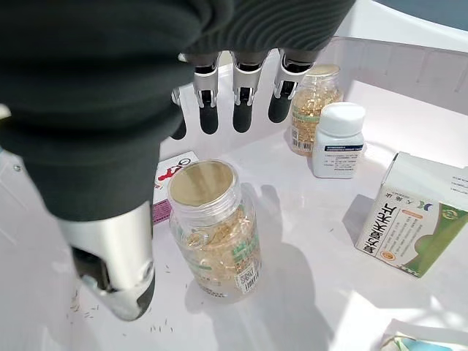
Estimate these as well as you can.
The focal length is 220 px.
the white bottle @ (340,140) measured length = 8 centimetres
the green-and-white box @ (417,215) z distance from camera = 14 centimetres
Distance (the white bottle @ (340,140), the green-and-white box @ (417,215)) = 10 centimetres
